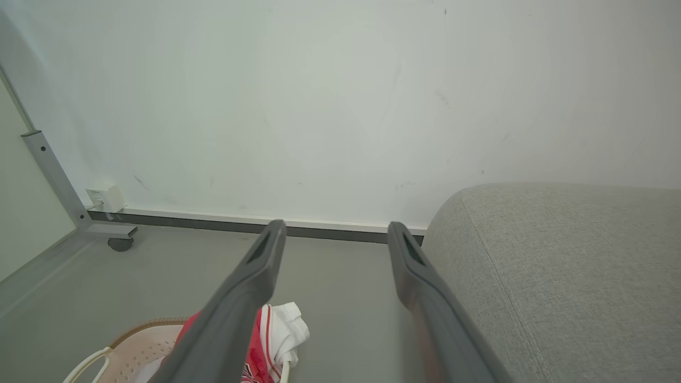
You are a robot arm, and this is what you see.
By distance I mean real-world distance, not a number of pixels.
Q: distance between the spot at pixel (75,248) and the spot at pixel (247,305)? Roughly is fine. approx. 106 cm
What's the depth of the spot at pixel (570,329) in this frame? Roughly is fine. approx. 20 cm
Need depth of the spot at pixel (110,158) from the camera. Roughly is fine. approx. 78 cm
How long would a straight line from the spot at pixel (593,275) to the spot at pixel (491,90) be? Roughly is fine. approx. 44 cm
Of the spot at pixel (593,275) and the spot at pixel (395,99), which has the smaller depth? the spot at pixel (593,275)
What's the range from the camera to the spot at pixel (491,90)? Roughly is fine. approx. 54 cm
